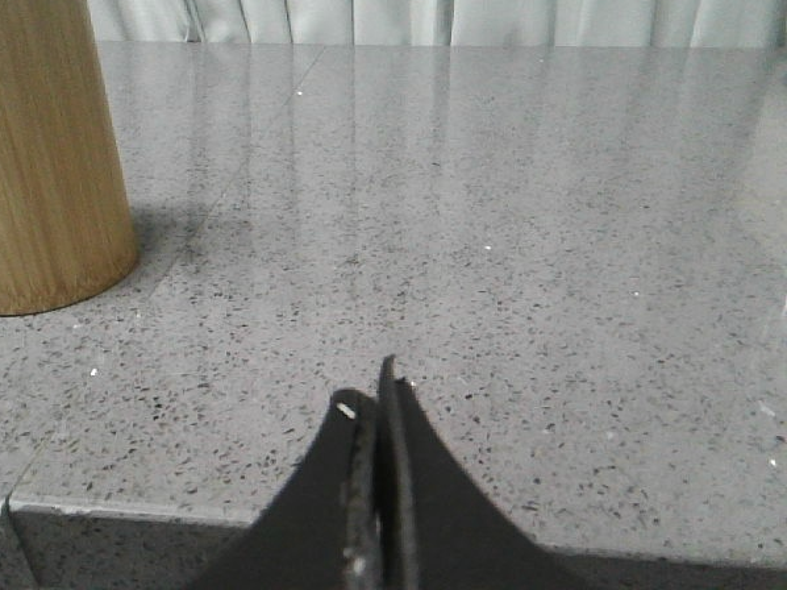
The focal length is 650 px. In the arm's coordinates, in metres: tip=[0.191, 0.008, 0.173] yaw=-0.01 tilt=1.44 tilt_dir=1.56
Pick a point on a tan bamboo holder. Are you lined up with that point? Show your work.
Tan bamboo holder: pixel (40, 237)
Spot straight below the gripper: below the picture
Gap right in the picture ≈ -0.131 m
Gap up in the picture ≈ 0.143 m
Picture right, in the arm's axes = (cos(yaw), sin(yaw)) = (cos(-0.01), sin(-0.01)) = (1.000, -0.010)
Picture up, in the arm's axes = (-sin(yaw), cos(yaw)) = (0.010, 1.000)
Move = gap right * picture right + gap up * picture up = -0.131 * (1.000, -0.010) + 0.143 * (0.010, 1.000) = (-0.130, 0.144) m
Target = tip + move = (0.191, 0.008) + (-0.130, 0.144) = (0.061, 0.152) m
Distance to move = sqrt((-0.130)^2 + 0.144^2) = 0.194 m
Lined up (within 0.02 m)? 0.194 >= 0.02, so no
